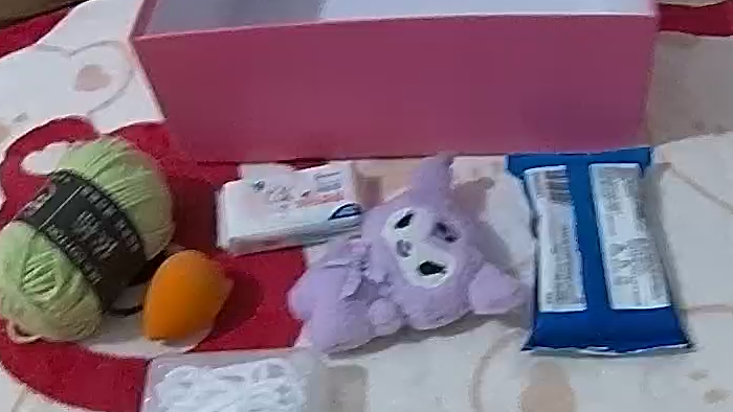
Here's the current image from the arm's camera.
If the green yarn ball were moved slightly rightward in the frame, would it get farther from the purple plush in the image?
no
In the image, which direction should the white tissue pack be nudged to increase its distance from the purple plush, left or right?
left
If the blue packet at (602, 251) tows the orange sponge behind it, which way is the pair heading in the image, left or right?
right
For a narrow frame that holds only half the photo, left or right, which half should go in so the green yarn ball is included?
left
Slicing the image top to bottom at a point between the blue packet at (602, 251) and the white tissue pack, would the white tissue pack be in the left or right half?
left
